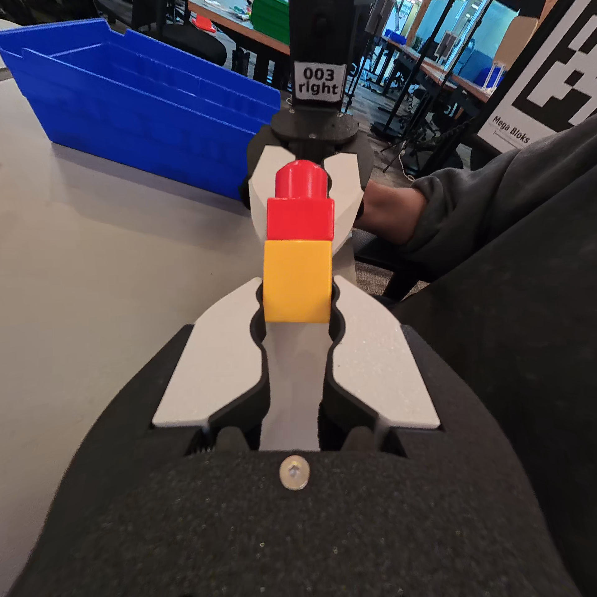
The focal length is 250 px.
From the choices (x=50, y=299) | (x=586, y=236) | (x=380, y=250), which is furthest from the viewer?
(x=380, y=250)

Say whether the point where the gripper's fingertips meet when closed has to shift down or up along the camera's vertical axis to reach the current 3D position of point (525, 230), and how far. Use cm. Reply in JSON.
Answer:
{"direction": "up", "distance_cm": 7.1}

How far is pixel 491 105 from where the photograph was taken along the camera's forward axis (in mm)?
547

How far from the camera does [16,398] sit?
172mm

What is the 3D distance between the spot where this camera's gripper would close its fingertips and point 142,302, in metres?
0.179

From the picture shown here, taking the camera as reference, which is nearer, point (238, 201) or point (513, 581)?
point (513, 581)

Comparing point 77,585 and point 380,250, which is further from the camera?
point 380,250

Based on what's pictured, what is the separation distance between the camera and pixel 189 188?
1.198 feet

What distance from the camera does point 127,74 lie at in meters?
0.418

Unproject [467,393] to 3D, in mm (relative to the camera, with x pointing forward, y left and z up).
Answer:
(68, -46, -26)

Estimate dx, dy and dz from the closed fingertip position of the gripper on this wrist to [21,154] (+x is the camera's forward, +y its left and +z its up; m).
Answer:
(0.163, 0.338, 0.166)

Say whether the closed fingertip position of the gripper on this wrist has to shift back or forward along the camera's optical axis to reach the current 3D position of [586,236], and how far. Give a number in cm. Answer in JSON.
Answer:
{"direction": "forward", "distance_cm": 9.9}

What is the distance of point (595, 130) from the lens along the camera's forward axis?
10.70 inches

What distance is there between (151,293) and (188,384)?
21.4 cm

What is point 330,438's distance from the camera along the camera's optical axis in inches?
8.52

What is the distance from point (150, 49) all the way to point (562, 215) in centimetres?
61.6

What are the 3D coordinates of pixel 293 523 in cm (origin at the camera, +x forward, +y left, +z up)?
(4.3, 0.1, -3.8)

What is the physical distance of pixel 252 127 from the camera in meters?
0.467

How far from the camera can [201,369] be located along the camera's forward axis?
7.5 centimetres

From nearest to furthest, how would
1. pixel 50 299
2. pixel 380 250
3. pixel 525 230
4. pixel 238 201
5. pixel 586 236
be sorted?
pixel 50 299 → pixel 586 236 → pixel 525 230 → pixel 238 201 → pixel 380 250

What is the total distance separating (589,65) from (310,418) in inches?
28.32

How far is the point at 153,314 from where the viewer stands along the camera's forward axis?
23.7 cm

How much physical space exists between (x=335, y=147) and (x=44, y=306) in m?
0.277

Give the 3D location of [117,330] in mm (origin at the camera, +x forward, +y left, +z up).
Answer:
(219, 158, -28)

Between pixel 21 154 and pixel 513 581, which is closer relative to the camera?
pixel 513 581

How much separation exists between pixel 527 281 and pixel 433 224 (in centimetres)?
15.8

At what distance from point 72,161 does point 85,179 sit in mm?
41
